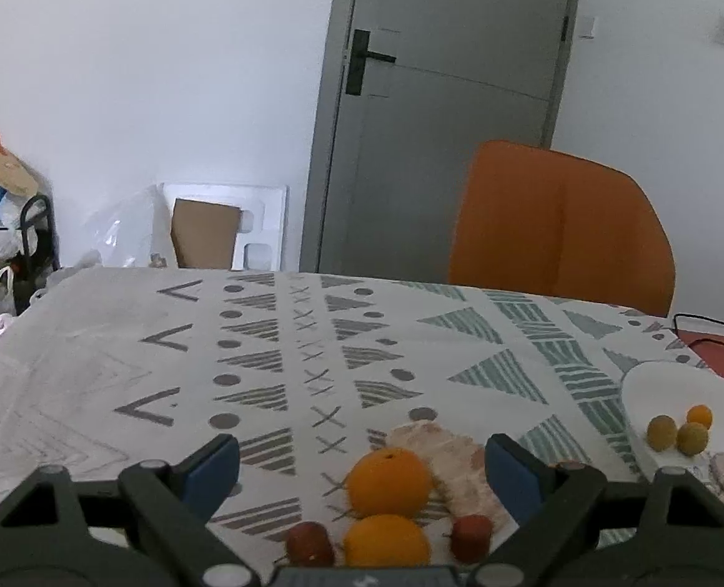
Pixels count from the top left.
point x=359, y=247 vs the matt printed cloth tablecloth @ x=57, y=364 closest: The matt printed cloth tablecloth @ x=57, y=364.
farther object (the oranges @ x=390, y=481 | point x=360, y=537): The oranges @ x=390, y=481.
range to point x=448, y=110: 158 cm.
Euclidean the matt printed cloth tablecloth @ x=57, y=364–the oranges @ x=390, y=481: 26 cm.
